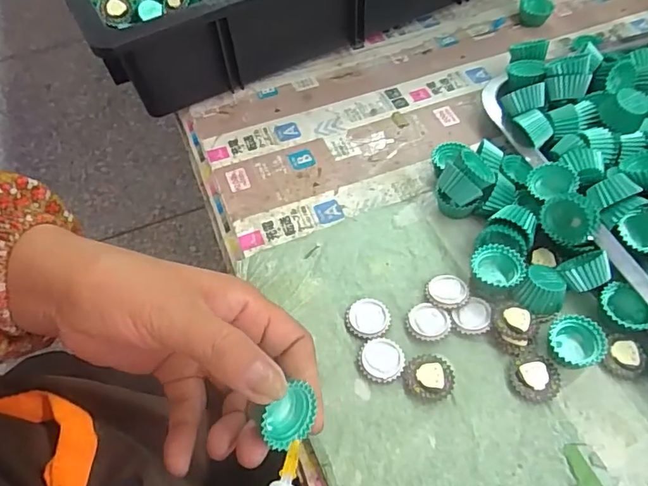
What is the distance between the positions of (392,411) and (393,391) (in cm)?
1.1

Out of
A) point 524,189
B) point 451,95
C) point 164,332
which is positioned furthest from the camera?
point 451,95

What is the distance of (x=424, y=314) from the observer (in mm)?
324

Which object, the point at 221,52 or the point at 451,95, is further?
the point at 451,95

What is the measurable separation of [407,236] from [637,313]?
15.3cm

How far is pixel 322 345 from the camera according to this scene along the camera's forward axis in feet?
1.040

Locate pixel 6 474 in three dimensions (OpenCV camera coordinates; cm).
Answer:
(-18.2, 13.3, 28.9)

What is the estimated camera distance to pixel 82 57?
187.9 cm

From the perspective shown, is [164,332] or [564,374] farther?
[564,374]

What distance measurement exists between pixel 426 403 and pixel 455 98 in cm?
28.0

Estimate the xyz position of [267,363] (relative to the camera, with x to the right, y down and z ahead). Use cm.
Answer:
(-2.6, 5.5, 22.9)

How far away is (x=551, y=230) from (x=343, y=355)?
160mm

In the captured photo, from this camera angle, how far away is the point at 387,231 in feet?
1.206

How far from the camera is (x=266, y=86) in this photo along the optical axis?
470 millimetres

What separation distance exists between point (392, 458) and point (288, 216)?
18.4 centimetres

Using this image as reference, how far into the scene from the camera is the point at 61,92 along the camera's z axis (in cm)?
175.1

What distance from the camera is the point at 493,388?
0.299 meters

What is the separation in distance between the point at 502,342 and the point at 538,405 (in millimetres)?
41

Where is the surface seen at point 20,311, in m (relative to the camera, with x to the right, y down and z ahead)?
(-0.155, 0.035, 0.257)

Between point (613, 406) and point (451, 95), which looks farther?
point (451, 95)

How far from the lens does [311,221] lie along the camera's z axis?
1.235 ft

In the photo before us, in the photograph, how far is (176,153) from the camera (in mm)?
1531

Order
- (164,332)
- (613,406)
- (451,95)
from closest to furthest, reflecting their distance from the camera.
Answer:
(164,332), (613,406), (451,95)
